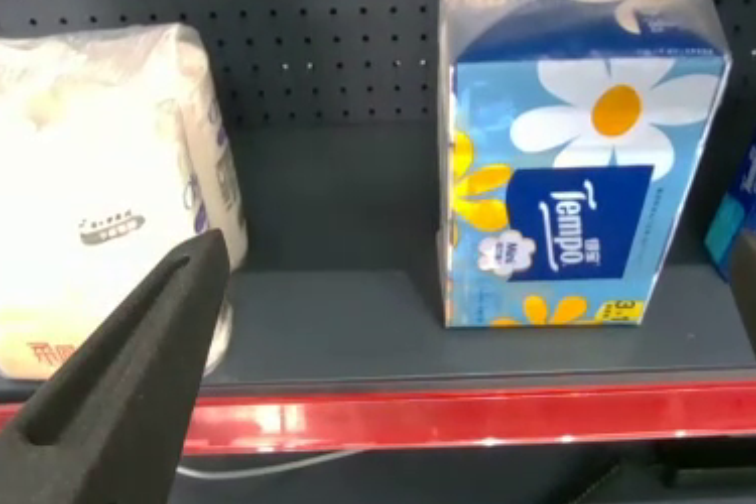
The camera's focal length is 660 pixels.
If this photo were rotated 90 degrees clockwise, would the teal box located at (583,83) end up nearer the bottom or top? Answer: bottom
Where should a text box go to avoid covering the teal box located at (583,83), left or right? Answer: left
